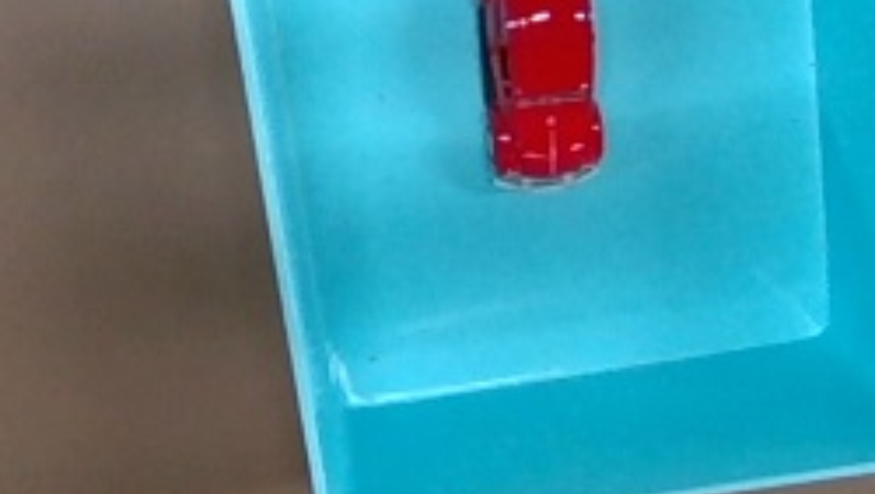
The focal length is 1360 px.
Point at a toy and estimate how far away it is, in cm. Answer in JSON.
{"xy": [537, 50], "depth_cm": 51.8}
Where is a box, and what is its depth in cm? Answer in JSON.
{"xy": [645, 439], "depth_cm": 53.2}
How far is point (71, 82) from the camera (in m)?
0.56
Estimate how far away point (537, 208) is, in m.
0.57
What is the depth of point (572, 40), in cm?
51.7
